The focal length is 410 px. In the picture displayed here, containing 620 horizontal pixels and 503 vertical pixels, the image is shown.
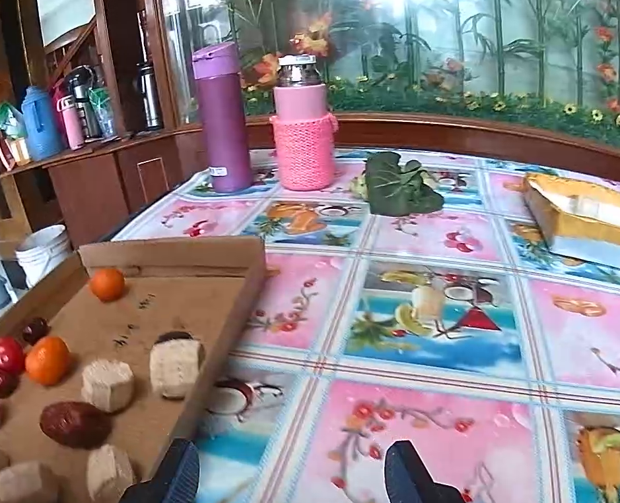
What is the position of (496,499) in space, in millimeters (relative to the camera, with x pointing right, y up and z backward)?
(93, -113, -153)

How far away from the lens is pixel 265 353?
0.26 m

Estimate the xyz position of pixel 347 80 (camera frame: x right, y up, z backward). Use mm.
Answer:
(138, 627, -1374)

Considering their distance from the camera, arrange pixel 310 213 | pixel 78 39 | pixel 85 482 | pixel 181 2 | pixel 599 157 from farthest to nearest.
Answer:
pixel 78 39
pixel 181 2
pixel 599 157
pixel 310 213
pixel 85 482

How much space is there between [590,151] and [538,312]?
1.21m

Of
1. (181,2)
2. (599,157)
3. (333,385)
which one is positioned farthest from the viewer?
(181,2)

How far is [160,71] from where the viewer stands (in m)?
1.40

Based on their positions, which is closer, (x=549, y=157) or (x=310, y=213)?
(x=310, y=213)

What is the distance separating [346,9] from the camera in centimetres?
123.2

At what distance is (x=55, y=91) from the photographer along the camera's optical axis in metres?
1.62

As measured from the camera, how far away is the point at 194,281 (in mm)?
351

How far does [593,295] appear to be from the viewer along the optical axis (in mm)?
302

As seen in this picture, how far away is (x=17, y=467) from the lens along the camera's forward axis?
14.5cm

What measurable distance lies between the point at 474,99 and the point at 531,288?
116.8 cm

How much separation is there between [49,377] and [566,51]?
5.313ft

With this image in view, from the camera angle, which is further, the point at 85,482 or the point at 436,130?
the point at 436,130

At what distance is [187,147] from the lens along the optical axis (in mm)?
1522

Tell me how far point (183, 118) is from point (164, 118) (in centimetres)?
7.4

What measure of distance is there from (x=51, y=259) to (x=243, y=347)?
1822 millimetres

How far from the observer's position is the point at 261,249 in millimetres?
317

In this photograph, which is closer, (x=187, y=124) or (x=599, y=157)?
(x=599, y=157)

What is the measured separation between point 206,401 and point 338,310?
0.12m

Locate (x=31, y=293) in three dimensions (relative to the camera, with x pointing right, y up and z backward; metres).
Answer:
(-0.250, -0.025, -0.304)
